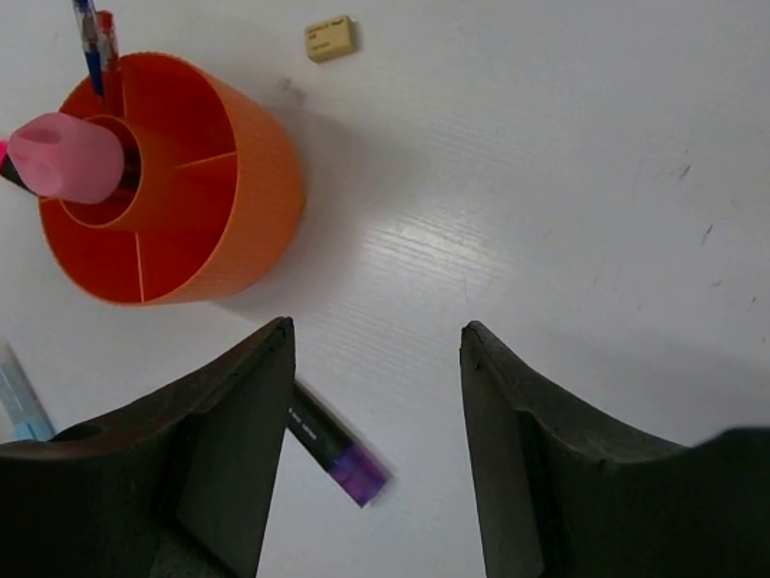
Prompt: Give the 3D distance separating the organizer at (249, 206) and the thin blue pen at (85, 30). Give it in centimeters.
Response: about 13.1 cm

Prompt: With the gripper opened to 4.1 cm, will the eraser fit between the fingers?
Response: yes

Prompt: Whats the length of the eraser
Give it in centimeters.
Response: about 3.8 cm

